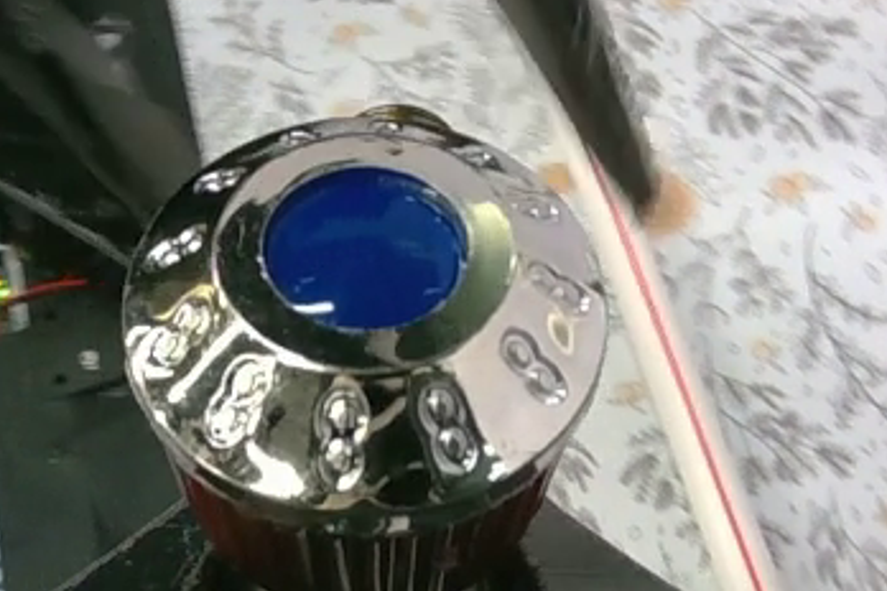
If only a small patch of counter is free, is the domed chrome cap @ <347, 403> the worse one to put there rather than the blue cap @ <365, 250>?
Yes.
Could the robot's hand less easily wrap fully around the domed chrome cap @ <347, 403> than around the blue cap @ <365, 250>?
Yes.
Scanning the photo bottom row first and moving up, which gets encountered earlier, the domed chrome cap @ <347, 403> or the blue cap @ <365, 250>?
The domed chrome cap.
